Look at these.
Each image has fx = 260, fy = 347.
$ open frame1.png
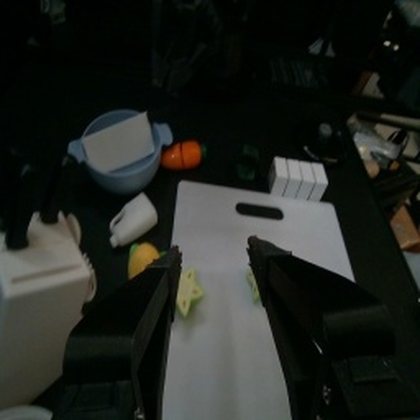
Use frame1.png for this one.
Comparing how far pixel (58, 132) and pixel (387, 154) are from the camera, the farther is pixel (387, 154).
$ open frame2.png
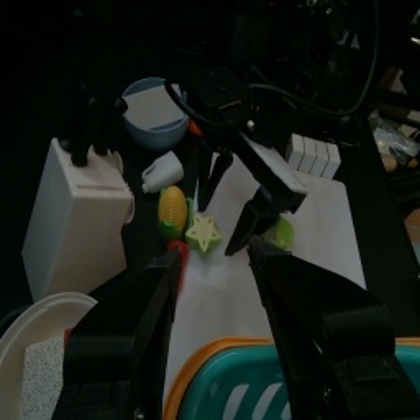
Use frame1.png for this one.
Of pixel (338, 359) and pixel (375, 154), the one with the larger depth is pixel (375, 154).
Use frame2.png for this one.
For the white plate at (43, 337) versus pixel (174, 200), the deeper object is pixel (174, 200).
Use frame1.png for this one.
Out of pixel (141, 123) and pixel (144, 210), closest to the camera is pixel (144, 210).
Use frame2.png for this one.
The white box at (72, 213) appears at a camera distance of 24.1 centimeters.
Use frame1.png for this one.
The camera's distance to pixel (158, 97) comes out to 56.9 centimeters.
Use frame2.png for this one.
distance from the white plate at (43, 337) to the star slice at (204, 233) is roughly 21.2 centimeters
